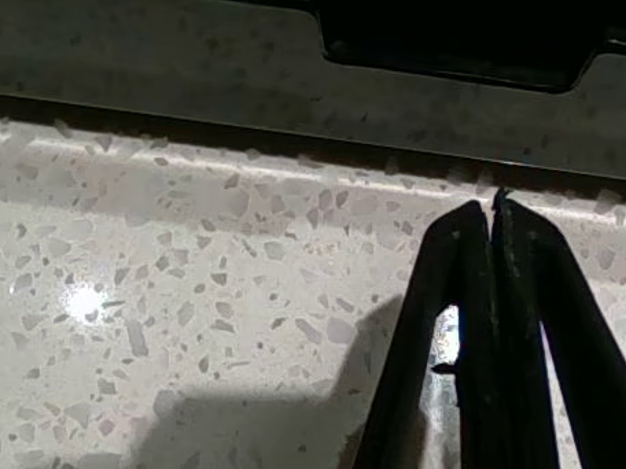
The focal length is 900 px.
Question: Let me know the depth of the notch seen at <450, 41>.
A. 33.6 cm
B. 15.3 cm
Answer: B. 15.3 cm

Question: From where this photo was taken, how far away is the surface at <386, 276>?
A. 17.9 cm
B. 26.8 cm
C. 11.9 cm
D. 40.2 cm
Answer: A. 17.9 cm

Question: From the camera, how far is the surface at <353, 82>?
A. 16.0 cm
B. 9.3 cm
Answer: A. 16.0 cm

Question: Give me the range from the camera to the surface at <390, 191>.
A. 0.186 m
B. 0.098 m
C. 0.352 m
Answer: A. 0.186 m

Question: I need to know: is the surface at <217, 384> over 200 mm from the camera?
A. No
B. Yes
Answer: A. No

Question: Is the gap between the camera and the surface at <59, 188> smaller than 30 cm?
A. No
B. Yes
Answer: B. Yes

